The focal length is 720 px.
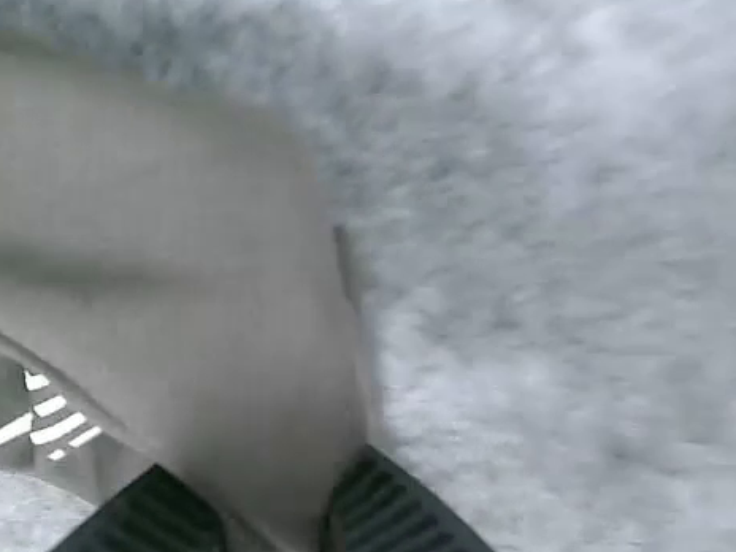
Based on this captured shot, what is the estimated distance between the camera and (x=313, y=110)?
0.525ft

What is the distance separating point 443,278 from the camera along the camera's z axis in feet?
0.58

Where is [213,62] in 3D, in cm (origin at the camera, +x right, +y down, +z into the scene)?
(-3.3, -4.6, 15.5)

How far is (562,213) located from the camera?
0.17 m

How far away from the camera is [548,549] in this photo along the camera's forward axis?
0.691ft

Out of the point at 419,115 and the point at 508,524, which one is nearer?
the point at 419,115

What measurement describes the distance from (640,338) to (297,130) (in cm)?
10.0

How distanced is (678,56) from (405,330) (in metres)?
0.09

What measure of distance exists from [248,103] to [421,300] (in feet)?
0.20

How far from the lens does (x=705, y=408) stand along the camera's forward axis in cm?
19.5

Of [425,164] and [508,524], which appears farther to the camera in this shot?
[508,524]

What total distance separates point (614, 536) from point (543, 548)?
0.80 inches

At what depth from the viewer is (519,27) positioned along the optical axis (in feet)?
0.51

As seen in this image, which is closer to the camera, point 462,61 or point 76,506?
point 462,61

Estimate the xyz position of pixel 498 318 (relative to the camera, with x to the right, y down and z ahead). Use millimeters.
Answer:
(32, 11, 182)

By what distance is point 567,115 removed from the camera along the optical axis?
0.536 ft

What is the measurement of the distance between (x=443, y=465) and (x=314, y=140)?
95 mm

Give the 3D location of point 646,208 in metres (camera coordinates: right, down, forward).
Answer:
(0.064, -0.015, 0.173)

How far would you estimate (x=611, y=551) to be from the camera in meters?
0.21

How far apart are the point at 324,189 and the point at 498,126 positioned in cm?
4.1

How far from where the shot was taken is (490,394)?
190mm
